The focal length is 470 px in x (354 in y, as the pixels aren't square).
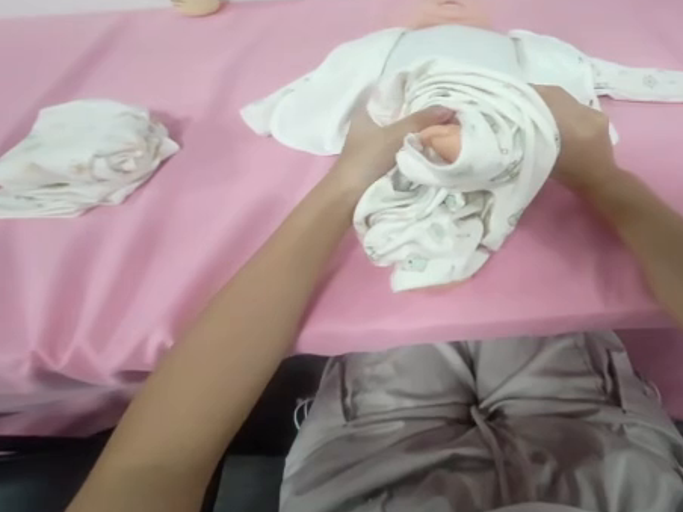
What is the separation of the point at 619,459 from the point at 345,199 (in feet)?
1.126

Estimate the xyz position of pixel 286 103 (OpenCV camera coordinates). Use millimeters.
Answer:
(-61, -212, 491)

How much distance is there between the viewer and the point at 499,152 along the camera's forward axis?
239 millimetres

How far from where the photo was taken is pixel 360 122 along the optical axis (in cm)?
32.7

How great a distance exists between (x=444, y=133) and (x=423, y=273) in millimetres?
118

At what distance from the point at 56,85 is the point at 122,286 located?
476 millimetres

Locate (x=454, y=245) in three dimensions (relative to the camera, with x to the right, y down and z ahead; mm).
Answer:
(76, -8, 316)

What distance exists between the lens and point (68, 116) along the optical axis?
0.524m

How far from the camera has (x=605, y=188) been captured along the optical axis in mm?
303

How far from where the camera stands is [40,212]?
1.651ft

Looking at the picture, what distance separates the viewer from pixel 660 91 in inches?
16.16

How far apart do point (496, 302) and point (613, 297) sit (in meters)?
0.082

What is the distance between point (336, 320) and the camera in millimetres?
357

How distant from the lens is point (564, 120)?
283 mm

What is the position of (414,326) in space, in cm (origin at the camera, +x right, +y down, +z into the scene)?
(5.1, 6.2, 34.1)

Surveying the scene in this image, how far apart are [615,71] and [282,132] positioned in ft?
1.216

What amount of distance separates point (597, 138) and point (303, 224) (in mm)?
218

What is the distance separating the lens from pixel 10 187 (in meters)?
0.499
